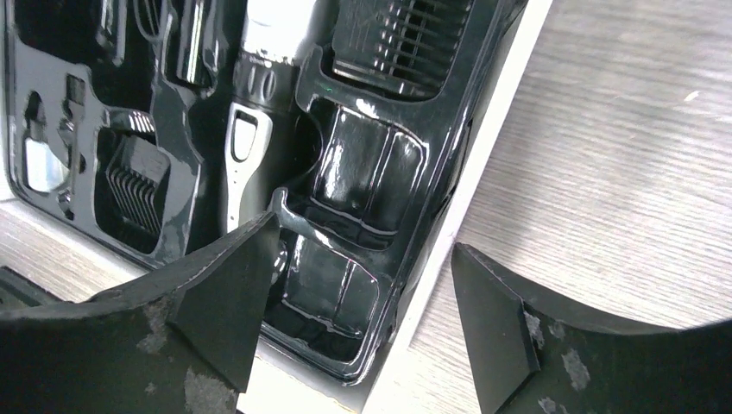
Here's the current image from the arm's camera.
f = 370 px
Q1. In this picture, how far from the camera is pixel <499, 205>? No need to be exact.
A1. Estimated at 18 centimeters.

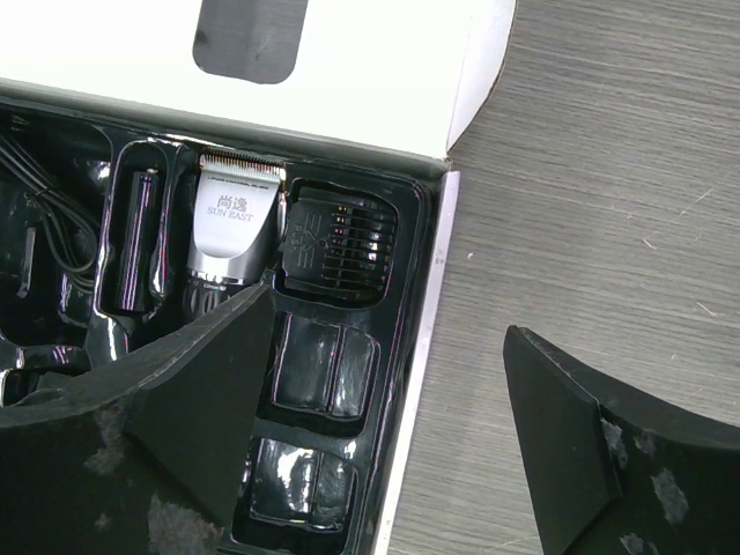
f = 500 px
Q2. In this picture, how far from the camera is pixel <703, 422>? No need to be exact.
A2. Estimated at 7 centimeters.

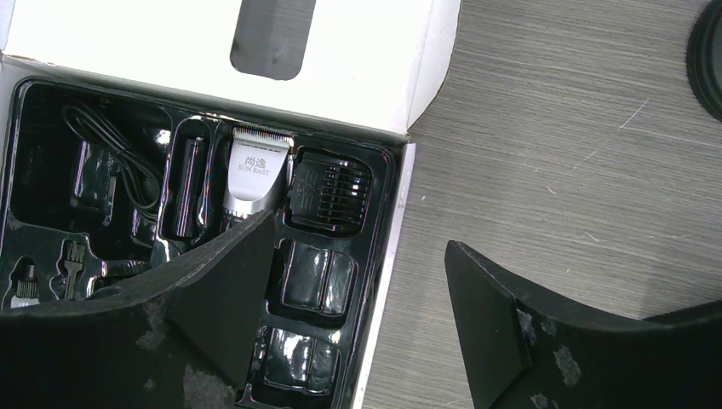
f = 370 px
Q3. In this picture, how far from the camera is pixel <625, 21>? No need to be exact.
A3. Estimated at 27 centimeters.

